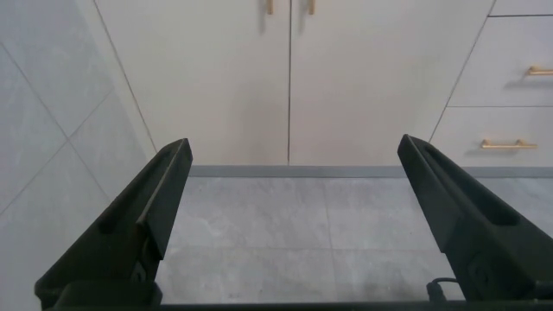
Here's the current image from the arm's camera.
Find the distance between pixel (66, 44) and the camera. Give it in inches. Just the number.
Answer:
21.9
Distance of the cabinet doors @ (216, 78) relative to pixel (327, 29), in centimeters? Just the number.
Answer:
28.7
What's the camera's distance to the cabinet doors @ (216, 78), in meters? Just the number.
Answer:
0.700
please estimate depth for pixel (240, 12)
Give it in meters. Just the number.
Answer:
0.591
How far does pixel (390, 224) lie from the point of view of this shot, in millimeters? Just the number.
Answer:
882
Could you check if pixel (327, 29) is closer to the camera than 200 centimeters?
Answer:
yep
